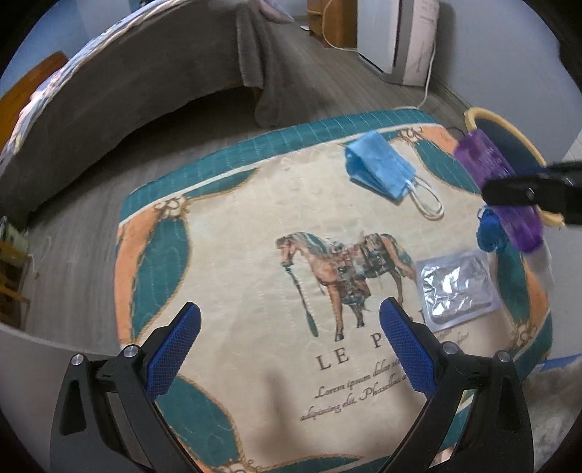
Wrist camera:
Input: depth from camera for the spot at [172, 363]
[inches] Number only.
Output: 3
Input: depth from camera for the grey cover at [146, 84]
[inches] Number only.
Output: 18
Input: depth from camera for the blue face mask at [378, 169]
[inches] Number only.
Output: 8
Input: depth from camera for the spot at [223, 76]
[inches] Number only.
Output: 19
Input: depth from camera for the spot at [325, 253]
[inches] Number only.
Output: 8
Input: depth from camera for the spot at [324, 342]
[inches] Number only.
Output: 7
